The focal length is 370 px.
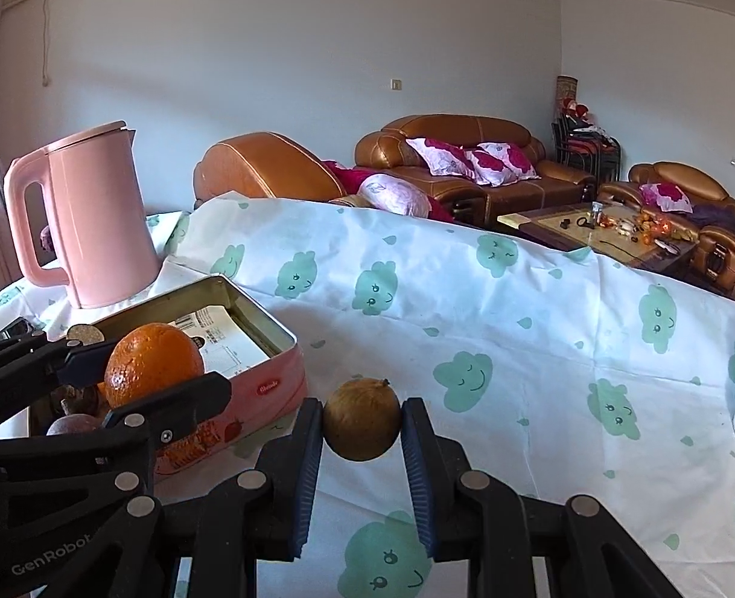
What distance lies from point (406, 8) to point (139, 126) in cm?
216.5

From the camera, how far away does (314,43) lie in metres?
2.093

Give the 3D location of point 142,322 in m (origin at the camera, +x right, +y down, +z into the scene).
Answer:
(-0.199, 0.019, 0.283)

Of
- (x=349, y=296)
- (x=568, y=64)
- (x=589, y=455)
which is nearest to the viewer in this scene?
(x=589, y=455)

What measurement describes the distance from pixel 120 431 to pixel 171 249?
42.9 centimetres

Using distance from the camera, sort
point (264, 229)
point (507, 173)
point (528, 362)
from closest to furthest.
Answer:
1. point (528, 362)
2. point (264, 229)
3. point (507, 173)

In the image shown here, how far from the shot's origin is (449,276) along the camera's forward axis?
34.9 cm

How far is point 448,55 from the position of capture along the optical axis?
8.687ft

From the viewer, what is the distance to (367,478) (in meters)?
0.197

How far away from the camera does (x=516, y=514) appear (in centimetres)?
6.1

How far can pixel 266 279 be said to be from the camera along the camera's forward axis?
0.402 m

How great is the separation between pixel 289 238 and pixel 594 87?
4475 mm

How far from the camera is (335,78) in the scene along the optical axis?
7.528 feet

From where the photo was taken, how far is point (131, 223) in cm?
37.7

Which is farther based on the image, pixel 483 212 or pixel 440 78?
pixel 440 78

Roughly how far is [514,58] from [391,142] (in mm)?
1999

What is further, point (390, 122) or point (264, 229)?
point (390, 122)

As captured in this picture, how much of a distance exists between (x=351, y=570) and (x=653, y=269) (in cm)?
163.9

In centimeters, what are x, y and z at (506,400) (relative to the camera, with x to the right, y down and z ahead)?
(10.1, 7.2, 24.8)

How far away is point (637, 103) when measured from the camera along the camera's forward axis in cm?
276.3

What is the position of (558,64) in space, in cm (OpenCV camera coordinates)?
(227.2, -279.5, 332.5)

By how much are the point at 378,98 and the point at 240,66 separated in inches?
42.12
